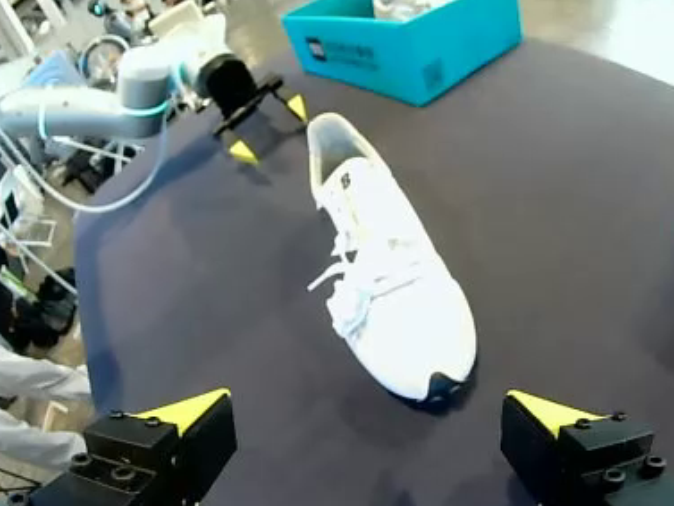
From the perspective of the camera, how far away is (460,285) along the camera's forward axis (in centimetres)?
34.0

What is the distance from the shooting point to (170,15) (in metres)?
2.31

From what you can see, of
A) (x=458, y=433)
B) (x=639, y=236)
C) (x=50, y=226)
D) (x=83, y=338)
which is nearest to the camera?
(x=458, y=433)

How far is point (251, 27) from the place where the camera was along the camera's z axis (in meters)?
4.06

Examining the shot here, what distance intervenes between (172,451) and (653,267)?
39.4 cm

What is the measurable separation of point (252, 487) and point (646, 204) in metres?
0.49

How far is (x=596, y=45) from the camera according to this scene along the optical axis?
1844mm

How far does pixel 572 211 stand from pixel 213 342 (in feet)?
1.38

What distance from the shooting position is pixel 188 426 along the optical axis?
0.08 m

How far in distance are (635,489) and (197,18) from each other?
3.23 m

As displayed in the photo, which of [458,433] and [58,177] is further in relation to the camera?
[58,177]

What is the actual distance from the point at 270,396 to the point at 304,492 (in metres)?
0.10

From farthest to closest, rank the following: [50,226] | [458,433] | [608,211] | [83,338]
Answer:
[50,226]
[83,338]
[608,211]
[458,433]

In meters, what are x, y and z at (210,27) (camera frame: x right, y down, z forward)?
(-0.865, -1.475, 2.060)

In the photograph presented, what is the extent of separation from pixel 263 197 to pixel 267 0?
587.8cm

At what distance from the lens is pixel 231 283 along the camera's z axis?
17.65 inches

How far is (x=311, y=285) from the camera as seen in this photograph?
0.39 meters

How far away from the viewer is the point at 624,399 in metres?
0.22

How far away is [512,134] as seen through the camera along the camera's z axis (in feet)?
1.43

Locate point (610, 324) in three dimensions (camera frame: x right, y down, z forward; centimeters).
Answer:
(23.6, 6.2, 25.9)

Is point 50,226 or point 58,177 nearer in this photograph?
point 50,226

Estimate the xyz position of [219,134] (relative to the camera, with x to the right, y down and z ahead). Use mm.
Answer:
(-180, -177, 530)

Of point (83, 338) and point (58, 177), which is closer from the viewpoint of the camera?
point (83, 338)
